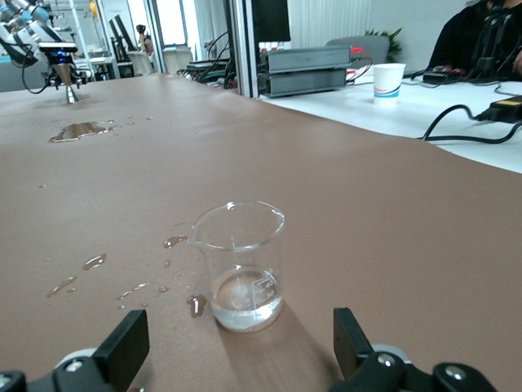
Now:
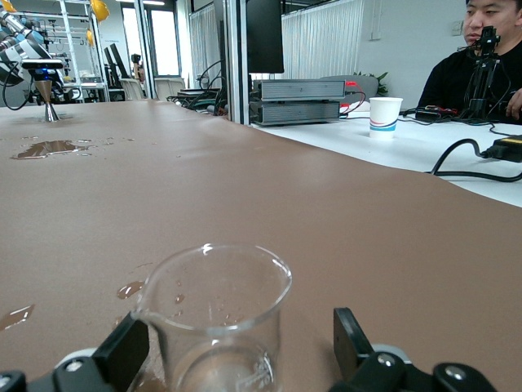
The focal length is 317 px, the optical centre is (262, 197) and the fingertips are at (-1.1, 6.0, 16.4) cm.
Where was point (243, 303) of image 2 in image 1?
[254, 239]
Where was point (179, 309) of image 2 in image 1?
[214, 242]
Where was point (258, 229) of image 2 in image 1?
[268, 193]
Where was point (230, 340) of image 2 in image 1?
[247, 267]
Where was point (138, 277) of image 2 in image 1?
[176, 232]
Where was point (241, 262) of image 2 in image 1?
[252, 214]
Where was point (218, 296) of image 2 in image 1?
[239, 238]
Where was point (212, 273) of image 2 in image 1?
[233, 224]
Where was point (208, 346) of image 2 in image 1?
[233, 271]
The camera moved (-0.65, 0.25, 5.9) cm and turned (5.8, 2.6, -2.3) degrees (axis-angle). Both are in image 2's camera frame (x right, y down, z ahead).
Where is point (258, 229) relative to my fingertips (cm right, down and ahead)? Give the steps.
In image 1: (268, 193)
Lens distortion: small
With the camera's turn undone = (268, 193) rotated by (-5.8, -2.6, 2.3) degrees = (253, 225)
Disparity in x = 253 - 258 = -5 px, too small to triangulate
Estimated depth ≈ 27.7 cm
Right of the camera = (x - centre x) * depth / focal length = (258 - 262) * 27.7 / 317 = -0.3 cm
Down from the camera = (y - centre y) * depth / focal length = (229 - 197) * 27.7 / 317 = 2.8 cm
From the fingertips = (right, down, depth) - fingertips = (-0.3, 2.8, 27.7) - (-1.1, 6.0, 16.4) = (0.8, -3.2, 11.3) cm
Is that point where the fingertips would close? no
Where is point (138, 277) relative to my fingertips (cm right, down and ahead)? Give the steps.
In image 1: (176, 232)
Lens distortion: small
With the camera's turn undone = (176, 232) rotated by (-5.8, -2.6, 2.3) degrees = (157, 262)
Disparity in x = 157 - 138 = 19 px
Pixels from centre = 157 - 262 = -105 px
Depth = (focal length * move right - pixels from centre * move ahead) / disparity = (317 * (-0.65) - (-105) * 5.9) / 19 = (-206.05 - (-619.5)) / 19 = 413.45 / 19 = 21.8 cm
Right of the camera = (x - centre x) * depth / focal length = (138 - 262) * 21.8 / 317 = -8.5 cm
Down from the camera = (y - centre y) * depth / focal length = (277 - 197) * 21.8 / 317 = 5.5 cm
From the fingertips = (right, down, depth) - fingertips = (-8.5, 5.5, 21.8) - (-1.1, 6.0, 16.4) = (-7.4, -0.5, 5.4) cm
Is that point where the fingertips would close? no
